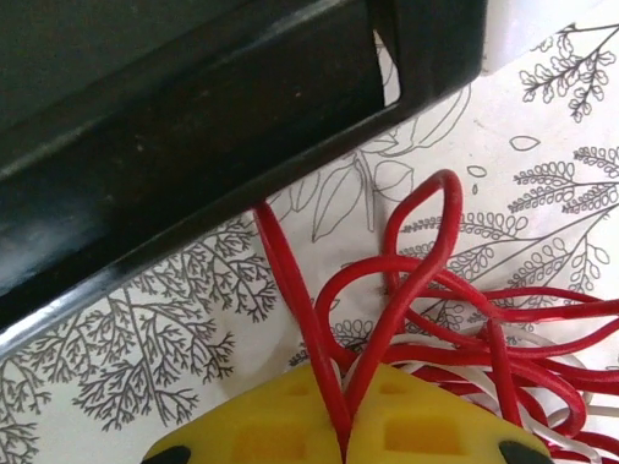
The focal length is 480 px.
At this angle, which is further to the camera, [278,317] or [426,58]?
[278,317]

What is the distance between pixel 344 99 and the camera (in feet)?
0.196

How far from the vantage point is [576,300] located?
0.107 metres

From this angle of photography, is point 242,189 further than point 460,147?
No

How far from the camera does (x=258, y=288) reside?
10.0 cm

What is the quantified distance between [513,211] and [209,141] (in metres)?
0.076

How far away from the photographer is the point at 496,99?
0.338 ft

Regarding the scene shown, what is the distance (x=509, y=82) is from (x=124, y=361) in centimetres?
10.1

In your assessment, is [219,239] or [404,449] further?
[219,239]

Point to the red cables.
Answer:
(428, 289)

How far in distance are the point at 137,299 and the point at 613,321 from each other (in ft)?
0.349

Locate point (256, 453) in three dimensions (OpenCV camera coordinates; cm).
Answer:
(-0.8, 3.2, 7.1)

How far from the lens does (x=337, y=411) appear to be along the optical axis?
71 mm

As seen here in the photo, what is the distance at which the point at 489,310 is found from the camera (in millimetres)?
101

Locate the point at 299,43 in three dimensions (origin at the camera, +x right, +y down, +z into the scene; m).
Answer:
(-0.001, -0.021, 0.052)

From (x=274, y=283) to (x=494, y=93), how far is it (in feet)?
0.209

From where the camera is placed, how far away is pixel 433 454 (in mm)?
61

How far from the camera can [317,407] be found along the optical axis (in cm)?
7.6
